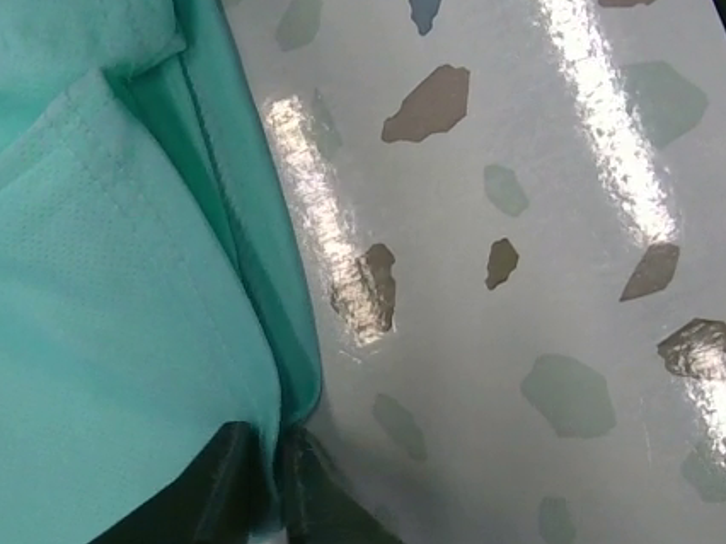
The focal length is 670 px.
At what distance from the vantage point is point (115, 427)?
149mm

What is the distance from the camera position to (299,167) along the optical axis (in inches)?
5.90

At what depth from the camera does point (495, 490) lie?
0.460 ft

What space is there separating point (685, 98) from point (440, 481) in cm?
9.0

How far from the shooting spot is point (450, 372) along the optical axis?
0.467 feet

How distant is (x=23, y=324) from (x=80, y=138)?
0.047 metres

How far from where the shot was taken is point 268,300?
0.484 ft

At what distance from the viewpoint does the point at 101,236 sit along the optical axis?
0.144m

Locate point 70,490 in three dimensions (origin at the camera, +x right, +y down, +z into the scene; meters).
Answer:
(-0.071, 0.053, 0.152)

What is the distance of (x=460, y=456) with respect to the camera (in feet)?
0.465

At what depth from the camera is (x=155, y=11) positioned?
144mm

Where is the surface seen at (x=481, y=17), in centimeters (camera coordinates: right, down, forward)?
(2.4, -5.1, 14.2)

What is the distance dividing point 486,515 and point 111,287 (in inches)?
3.80

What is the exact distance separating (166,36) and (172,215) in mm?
39

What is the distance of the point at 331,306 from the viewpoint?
5.83 inches

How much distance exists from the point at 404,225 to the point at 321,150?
2.5 centimetres

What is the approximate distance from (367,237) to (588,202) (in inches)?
1.78

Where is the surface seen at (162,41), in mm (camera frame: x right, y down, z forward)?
(-44, -50, 147)
